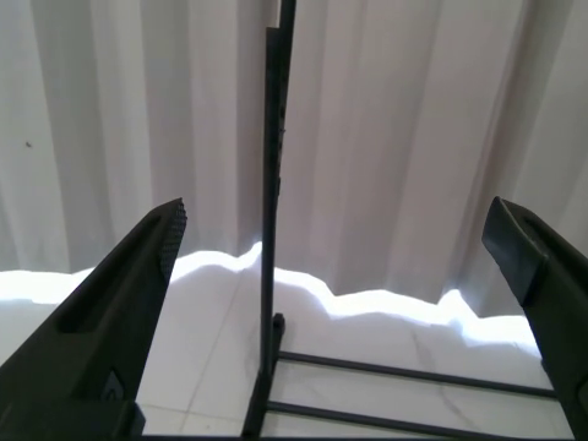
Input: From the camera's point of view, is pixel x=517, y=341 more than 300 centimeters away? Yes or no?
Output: No
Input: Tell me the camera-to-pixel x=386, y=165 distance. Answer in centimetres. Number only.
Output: 101.0
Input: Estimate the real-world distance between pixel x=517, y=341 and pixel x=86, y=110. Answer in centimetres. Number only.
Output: 131.1
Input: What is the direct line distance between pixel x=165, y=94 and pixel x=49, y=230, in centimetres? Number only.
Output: 53.6
